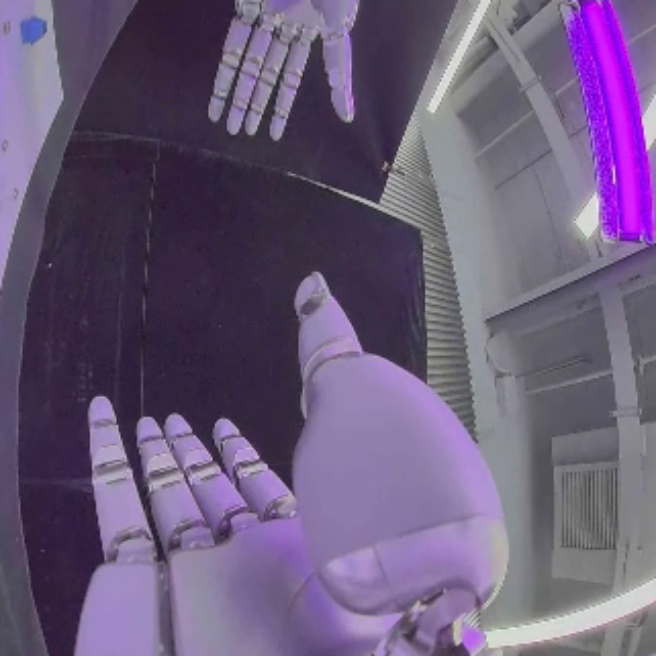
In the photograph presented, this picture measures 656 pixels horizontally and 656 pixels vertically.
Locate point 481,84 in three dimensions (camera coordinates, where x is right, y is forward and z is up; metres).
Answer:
(1.602, 2.231, 2.034)

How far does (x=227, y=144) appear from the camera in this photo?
2.300ft

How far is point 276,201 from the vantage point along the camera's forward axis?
780mm

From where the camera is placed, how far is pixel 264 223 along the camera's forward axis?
2.444ft

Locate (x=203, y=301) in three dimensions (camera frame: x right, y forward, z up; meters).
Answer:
(-0.300, 0.624, 0.055)

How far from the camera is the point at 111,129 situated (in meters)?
0.516

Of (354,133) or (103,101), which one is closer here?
(103,101)

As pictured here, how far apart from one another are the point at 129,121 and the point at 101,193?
0.579 feet

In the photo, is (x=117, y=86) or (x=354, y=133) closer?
(x=117, y=86)

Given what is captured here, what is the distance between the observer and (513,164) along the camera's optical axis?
216.3cm

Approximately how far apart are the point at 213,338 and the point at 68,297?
1.226 feet

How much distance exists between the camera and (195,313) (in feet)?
2.000

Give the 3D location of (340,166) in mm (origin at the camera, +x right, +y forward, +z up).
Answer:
(46, 898, 447)

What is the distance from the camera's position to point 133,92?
1.732 ft

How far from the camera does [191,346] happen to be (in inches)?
23.34

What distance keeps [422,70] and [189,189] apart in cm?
101.9

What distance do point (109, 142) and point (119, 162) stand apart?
6.3 cm

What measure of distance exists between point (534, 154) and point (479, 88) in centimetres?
80.6

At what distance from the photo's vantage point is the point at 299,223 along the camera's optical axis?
2.646 ft

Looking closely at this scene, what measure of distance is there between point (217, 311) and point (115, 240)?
0.302m
